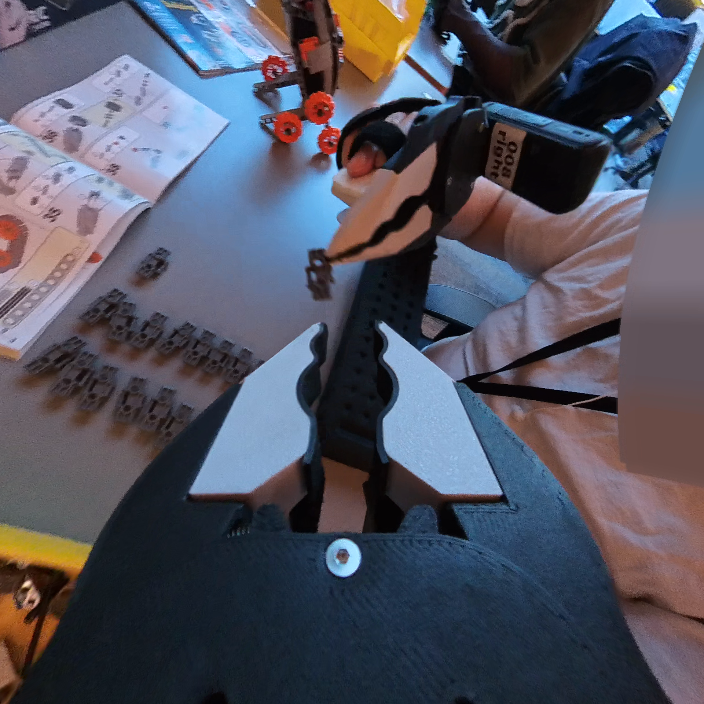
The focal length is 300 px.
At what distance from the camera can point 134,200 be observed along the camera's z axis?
0.913ft

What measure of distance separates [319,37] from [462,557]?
50.5cm

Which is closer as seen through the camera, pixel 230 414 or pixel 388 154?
pixel 230 414

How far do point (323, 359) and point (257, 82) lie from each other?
530 mm

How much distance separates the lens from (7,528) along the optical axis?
139 mm

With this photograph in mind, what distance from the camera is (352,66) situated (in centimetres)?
59.3

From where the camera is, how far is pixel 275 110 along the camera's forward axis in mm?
443

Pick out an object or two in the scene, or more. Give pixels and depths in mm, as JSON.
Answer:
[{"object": "yellow bin", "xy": [377, 34], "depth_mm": 539}, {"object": "open instruction booklet", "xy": [76, 171], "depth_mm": 261}, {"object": "grey table", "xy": [236, 213], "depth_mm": 347}, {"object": "long black perforated strip", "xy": [385, 304], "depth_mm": 378}]

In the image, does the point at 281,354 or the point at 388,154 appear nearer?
the point at 281,354

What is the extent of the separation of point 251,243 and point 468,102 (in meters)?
0.246

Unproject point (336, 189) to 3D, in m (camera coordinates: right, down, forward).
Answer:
(-0.011, -0.115, 0.208)

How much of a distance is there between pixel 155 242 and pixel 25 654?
1.014ft

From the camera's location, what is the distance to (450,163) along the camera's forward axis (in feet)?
0.677

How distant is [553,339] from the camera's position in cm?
33.0

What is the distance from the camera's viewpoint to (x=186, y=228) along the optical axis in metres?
0.313

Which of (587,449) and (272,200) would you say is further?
(272,200)

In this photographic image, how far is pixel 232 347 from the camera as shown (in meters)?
0.290

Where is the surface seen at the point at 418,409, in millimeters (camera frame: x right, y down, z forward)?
(19, 16, 85)
